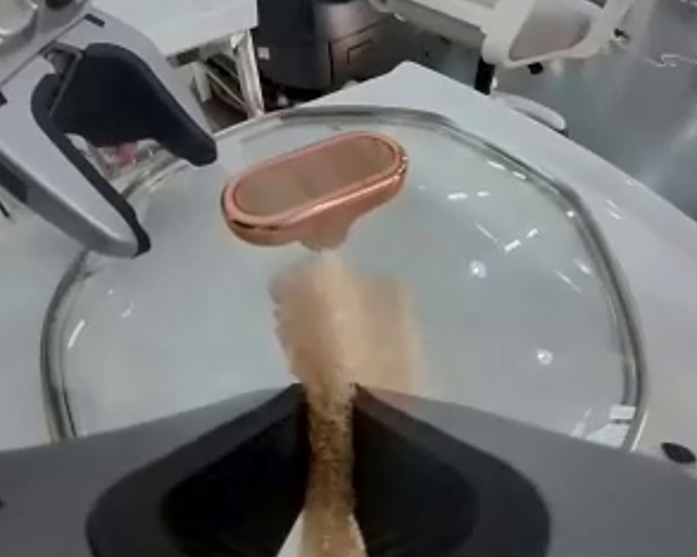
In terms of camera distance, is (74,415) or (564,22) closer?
(74,415)

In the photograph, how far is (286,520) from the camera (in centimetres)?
10.4

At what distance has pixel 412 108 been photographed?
0.892ft

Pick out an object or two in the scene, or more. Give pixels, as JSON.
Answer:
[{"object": "glass lid", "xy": [512, 305]}]

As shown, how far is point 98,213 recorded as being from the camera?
0.429 ft

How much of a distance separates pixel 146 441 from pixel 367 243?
15.9 centimetres

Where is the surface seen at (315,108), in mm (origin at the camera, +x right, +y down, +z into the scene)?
(-27, -141, 273)

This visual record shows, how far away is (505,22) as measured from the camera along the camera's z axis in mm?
510

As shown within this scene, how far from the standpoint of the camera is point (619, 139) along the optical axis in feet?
3.549

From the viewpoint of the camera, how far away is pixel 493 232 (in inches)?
8.01

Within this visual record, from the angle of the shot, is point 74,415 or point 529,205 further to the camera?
point 529,205

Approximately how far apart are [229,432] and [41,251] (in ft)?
0.724

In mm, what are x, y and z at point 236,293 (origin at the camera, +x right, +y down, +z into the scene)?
(-61, 10, 191)

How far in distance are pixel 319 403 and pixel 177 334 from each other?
0.108m

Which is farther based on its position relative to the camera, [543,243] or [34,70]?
[543,243]

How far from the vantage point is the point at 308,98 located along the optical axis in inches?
39.15

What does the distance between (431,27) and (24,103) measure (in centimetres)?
82.8

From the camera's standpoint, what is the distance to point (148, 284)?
0.628 ft
